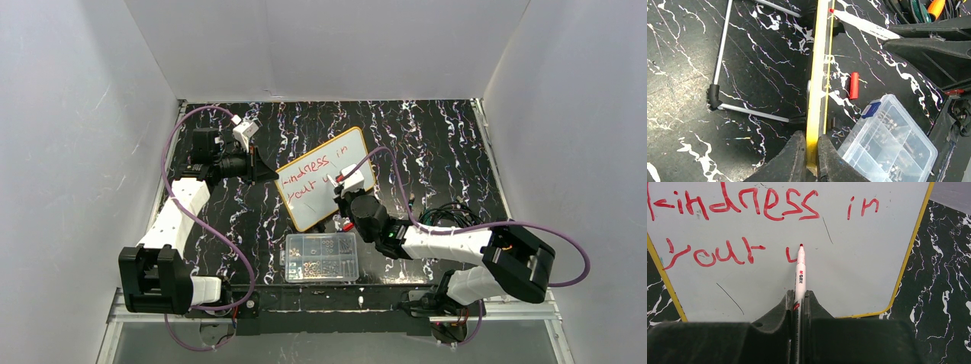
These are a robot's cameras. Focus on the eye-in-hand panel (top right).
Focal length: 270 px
> How far in front of the end effector tip, along its axis, is the red marker cap at column 853, row 86, in mm?
201 mm
> How far left or right should I steer the arm to line up with the red marker cap at column 853, row 86, in mm?
61 mm right
